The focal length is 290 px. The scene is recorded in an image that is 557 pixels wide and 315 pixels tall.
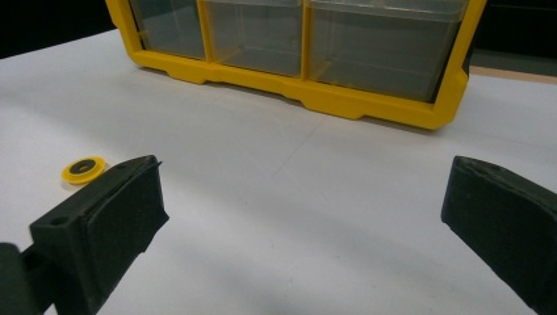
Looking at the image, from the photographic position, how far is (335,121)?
27.1 centimetres

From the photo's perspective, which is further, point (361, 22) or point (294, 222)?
point (361, 22)

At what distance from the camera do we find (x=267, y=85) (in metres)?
0.301

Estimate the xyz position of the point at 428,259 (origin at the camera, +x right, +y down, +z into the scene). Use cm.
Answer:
(8.2, 5.6, 15.5)

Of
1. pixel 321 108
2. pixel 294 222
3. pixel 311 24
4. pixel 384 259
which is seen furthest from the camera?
pixel 321 108

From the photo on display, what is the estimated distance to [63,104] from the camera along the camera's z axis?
313 mm

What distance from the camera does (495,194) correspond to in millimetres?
72

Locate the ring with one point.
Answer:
(83, 169)

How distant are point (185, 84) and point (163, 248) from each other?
0.238 meters

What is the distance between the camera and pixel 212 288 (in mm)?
144

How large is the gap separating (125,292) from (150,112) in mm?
199

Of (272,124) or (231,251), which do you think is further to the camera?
(272,124)

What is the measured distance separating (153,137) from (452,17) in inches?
9.97

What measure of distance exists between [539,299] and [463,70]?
0.193 metres

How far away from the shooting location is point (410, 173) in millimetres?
210

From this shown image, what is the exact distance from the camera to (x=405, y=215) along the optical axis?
179 mm

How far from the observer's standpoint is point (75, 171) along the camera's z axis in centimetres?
20.9

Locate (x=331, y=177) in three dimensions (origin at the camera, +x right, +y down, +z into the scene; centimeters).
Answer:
(3.9, 1.5, 20.9)
